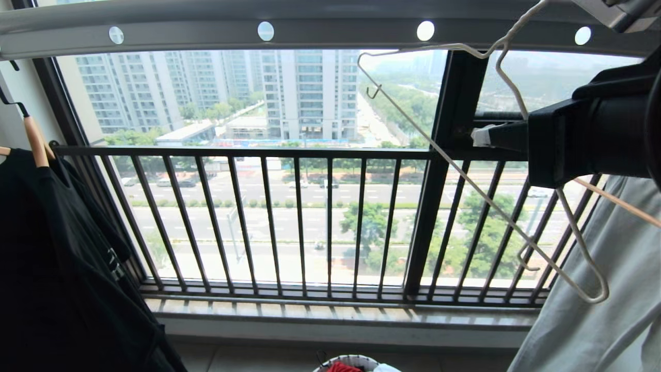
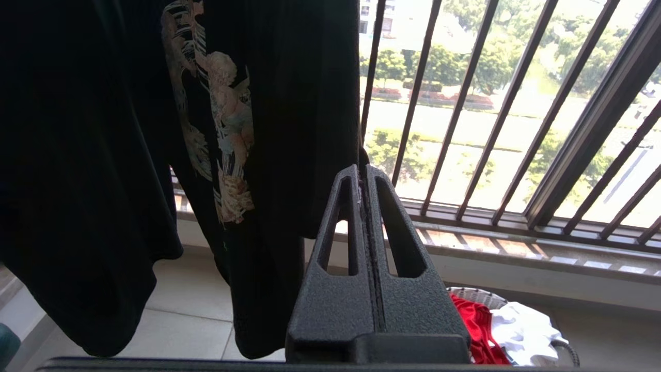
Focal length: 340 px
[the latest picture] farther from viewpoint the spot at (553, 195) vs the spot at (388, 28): spot at (553, 195)
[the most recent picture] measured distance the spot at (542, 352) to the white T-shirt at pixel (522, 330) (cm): 7
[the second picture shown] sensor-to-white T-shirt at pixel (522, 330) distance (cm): 86
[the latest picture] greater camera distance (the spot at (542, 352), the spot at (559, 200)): spot at (559, 200)
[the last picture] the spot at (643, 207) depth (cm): 111
